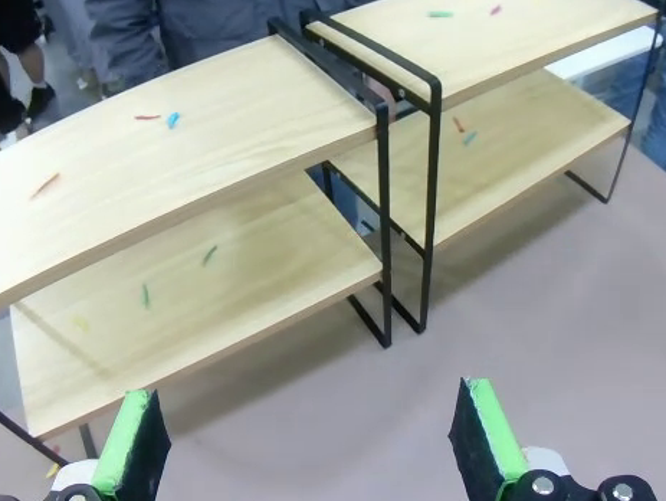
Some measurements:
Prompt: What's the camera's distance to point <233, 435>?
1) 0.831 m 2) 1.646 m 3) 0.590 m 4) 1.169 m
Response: 3

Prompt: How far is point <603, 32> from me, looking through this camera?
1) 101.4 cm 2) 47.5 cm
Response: 2

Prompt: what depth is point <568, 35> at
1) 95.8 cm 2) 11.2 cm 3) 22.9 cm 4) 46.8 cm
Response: 4

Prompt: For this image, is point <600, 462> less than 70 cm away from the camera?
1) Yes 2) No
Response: 1

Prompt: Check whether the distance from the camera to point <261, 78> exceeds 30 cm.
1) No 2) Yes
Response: 2

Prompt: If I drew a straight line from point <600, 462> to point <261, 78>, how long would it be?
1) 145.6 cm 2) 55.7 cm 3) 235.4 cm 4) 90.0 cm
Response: 2

